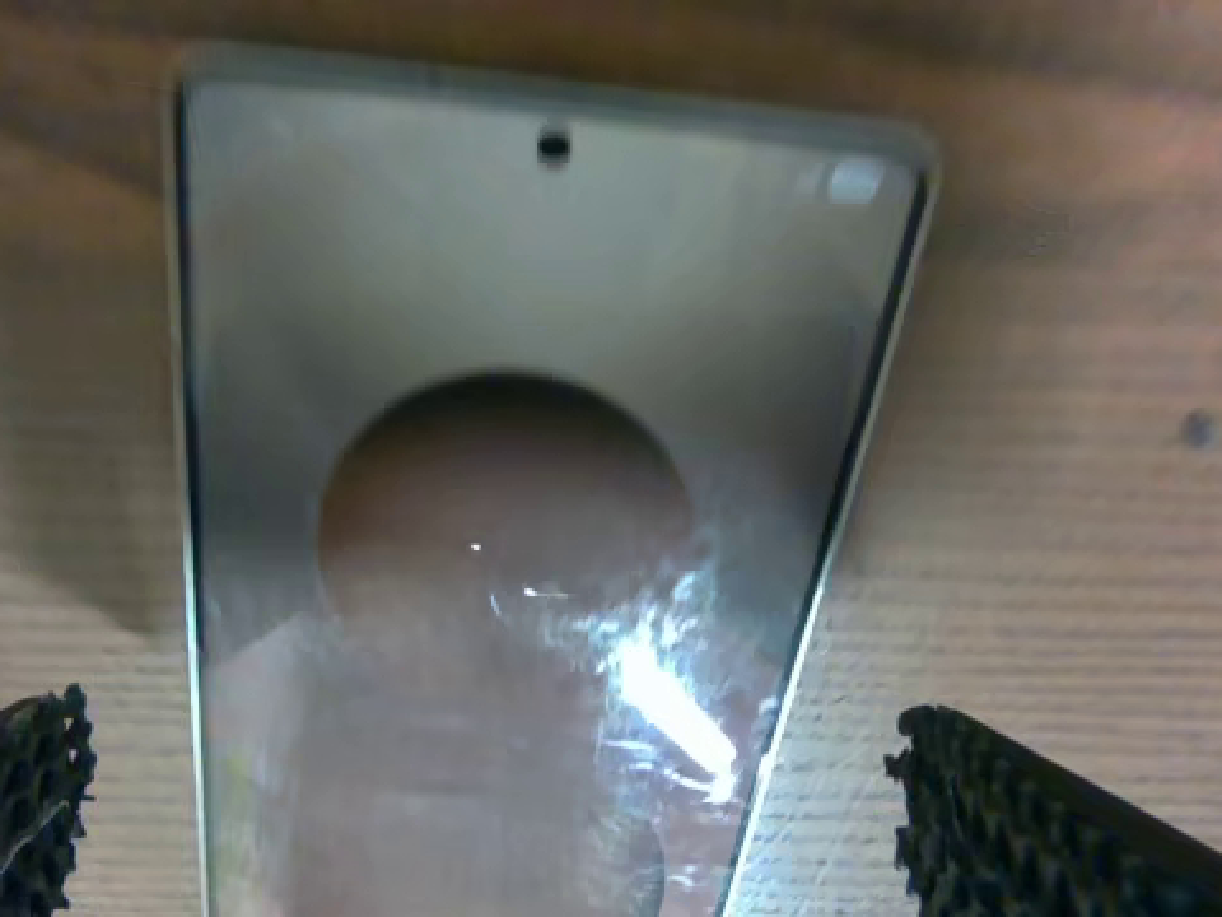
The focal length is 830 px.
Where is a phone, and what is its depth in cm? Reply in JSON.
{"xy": [543, 289], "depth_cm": 9.7}
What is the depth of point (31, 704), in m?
0.109
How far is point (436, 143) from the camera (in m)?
0.091
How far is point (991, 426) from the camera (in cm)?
10.5
